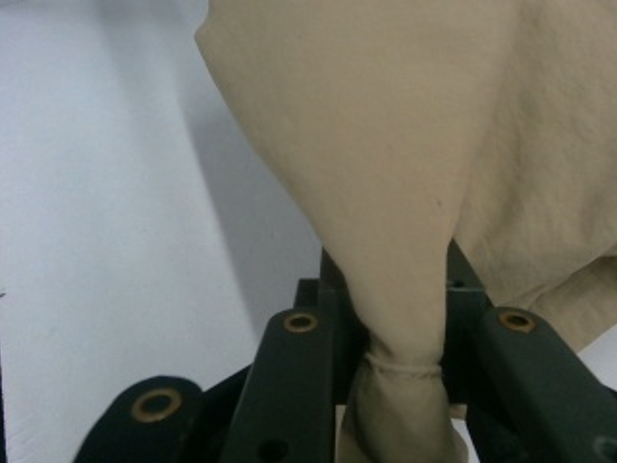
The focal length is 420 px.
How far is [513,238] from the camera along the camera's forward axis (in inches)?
4.40

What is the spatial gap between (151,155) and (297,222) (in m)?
0.067

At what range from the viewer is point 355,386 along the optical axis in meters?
0.077

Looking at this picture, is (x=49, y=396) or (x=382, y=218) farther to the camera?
(x=49, y=396)

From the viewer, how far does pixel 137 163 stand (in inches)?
6.78

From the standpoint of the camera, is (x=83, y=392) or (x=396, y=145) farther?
(x=83, y=392)

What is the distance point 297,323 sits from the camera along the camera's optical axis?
0.249 ft

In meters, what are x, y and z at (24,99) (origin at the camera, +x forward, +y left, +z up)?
(0.189, 0.121, 0.057)

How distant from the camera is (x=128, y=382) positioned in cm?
13.8

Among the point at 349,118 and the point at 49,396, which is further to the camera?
the point at 49,396

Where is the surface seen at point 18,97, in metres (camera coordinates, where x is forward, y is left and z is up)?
(0.189, 0.124, 0.057)

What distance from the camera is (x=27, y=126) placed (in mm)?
182

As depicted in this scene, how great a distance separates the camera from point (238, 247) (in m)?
0.155

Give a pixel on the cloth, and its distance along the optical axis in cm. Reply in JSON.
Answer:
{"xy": [400, 319], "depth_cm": 7.4}

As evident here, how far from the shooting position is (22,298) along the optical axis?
5.97 inches

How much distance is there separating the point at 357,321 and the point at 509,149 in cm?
8.5

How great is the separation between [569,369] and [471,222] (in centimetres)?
6.9

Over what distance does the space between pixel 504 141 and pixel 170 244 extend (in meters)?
0.121
